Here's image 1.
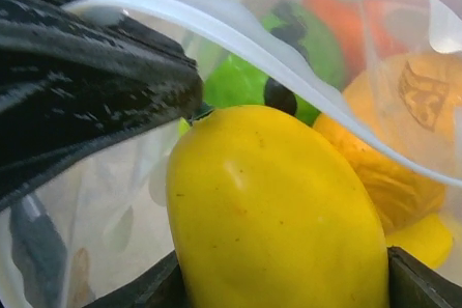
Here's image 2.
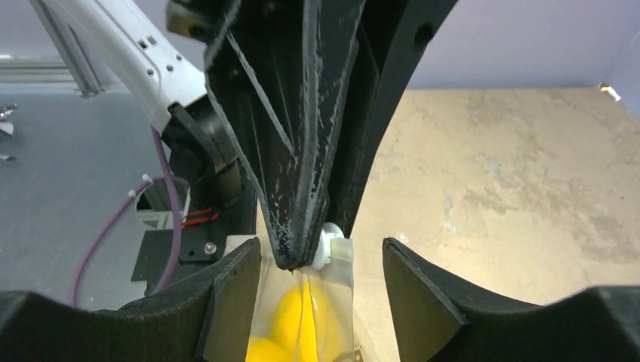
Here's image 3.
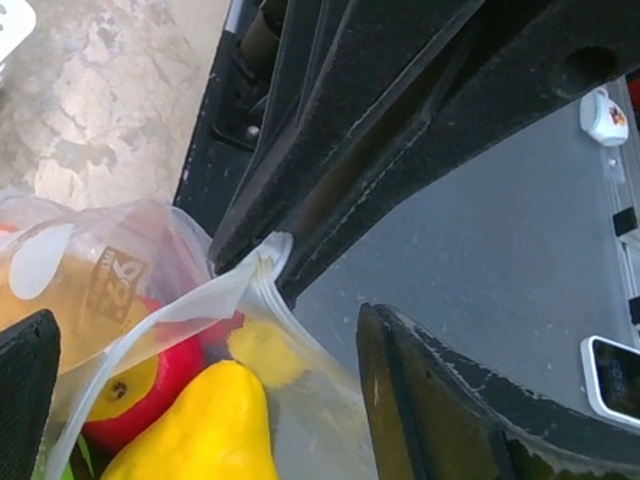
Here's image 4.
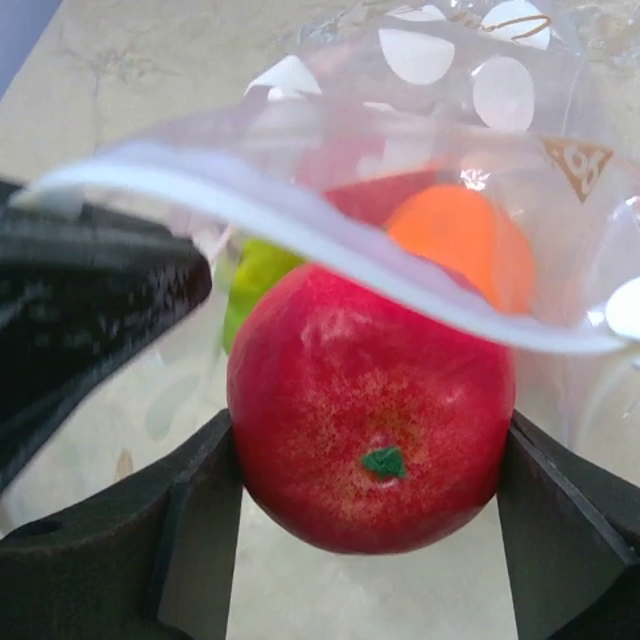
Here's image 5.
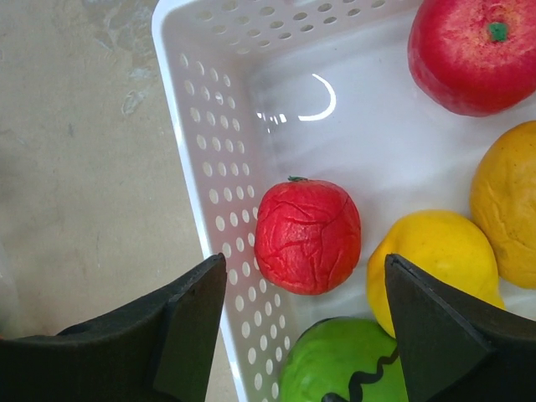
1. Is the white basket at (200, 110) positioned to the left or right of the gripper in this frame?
left
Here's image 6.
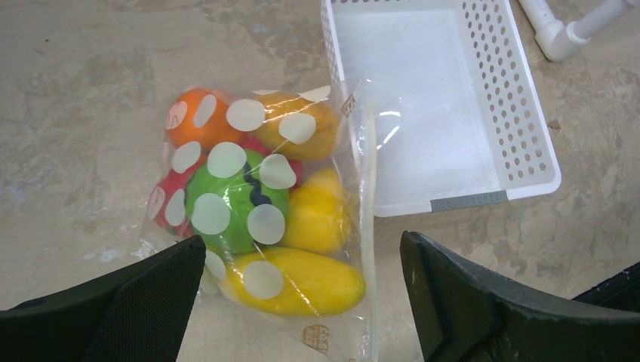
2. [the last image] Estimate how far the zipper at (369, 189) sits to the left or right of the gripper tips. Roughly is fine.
right 4 centimetres
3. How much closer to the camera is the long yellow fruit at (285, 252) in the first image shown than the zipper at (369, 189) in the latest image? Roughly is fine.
16 centimetres
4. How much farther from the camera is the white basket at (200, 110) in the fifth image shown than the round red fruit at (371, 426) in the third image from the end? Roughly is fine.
8 centimetres
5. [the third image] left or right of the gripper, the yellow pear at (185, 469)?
left
